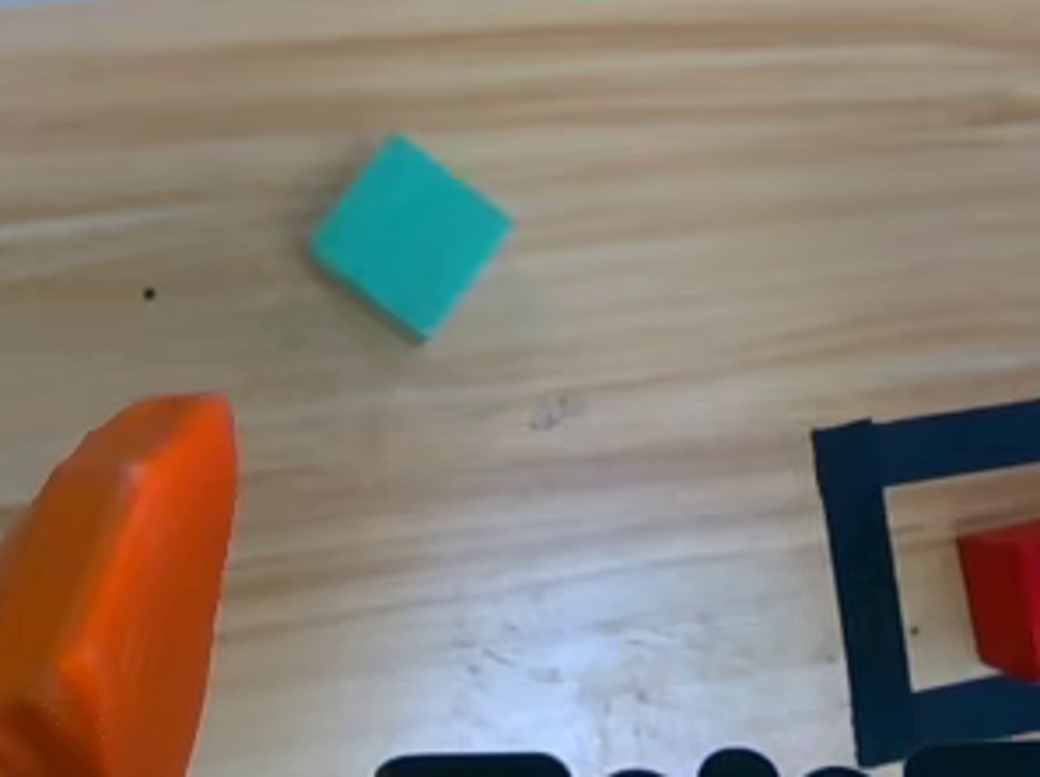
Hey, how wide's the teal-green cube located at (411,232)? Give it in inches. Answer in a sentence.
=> Side to side, the width of the teal-green cube located at (411,232) is about 1.6 in.
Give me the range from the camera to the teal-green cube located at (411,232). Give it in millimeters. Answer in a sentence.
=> From where the picture was taken, the teal-green cube located at (411,232) is about 366 mm away.
